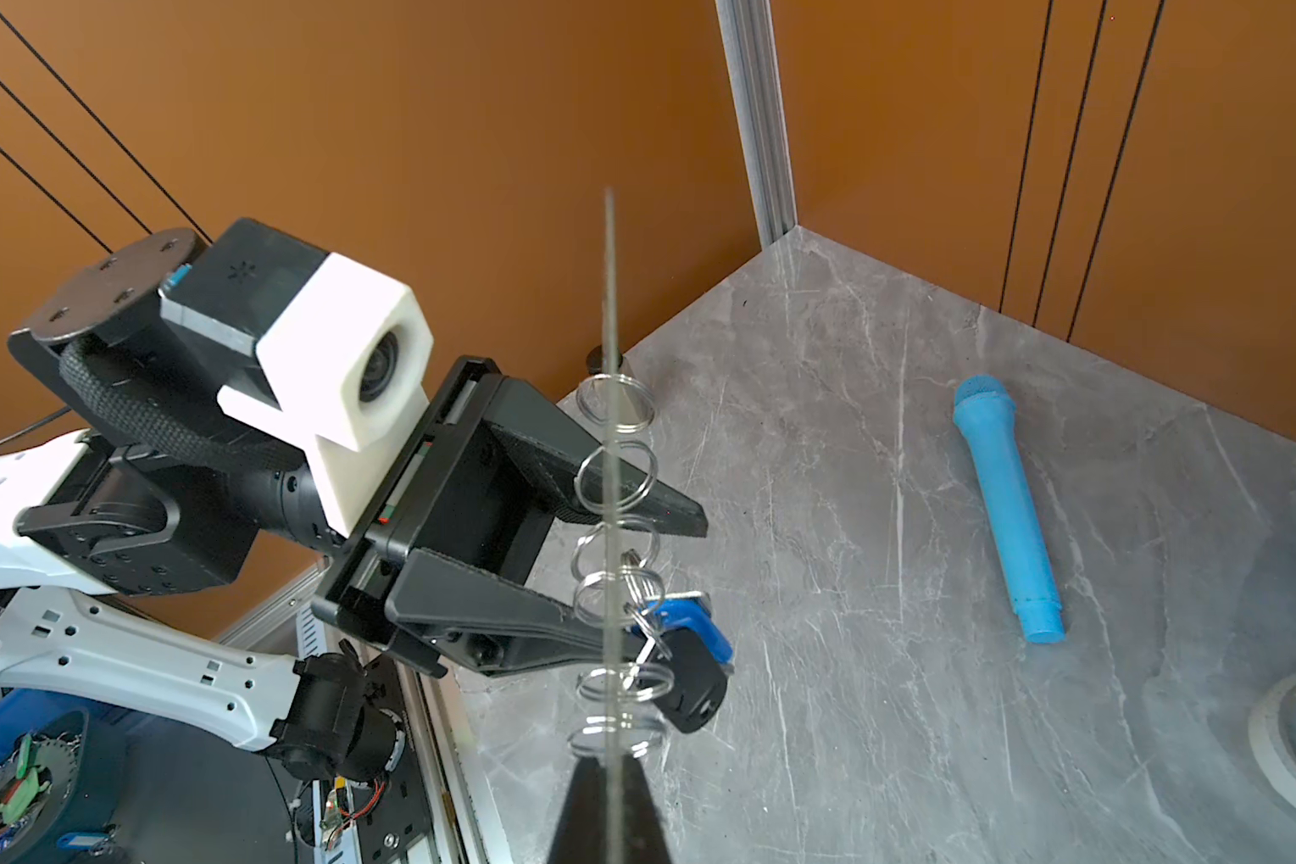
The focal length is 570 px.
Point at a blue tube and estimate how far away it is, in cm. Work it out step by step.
Pixel: (985, 409)
Edge pixels: (976, 377), (1038, 643)
Apparent size = sqrt((1038 - 976)**2 + (643 - 377)**2) = 273 px
Real size ~ 22.9 cm
Distance from the camera = focal length * real size / apparent size = 570 * 22.9 / 273 = 47.8 cm
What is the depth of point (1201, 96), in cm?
38.8
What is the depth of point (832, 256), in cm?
78.2
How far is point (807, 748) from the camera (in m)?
0.454
